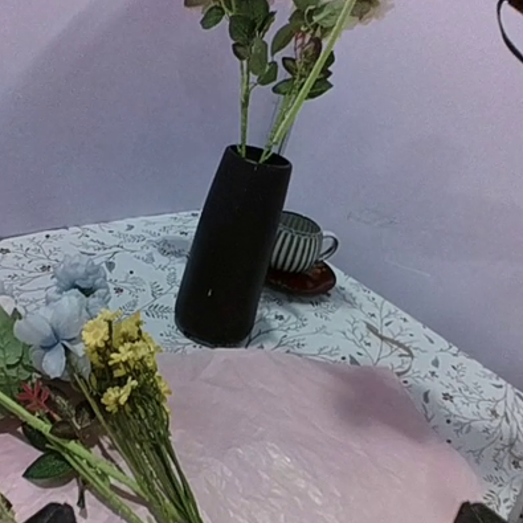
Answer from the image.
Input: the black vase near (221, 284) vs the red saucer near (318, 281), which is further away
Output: The red saucer
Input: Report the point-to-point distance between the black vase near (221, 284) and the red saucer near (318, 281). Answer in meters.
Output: 0.250m
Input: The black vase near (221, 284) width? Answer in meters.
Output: 0.081m
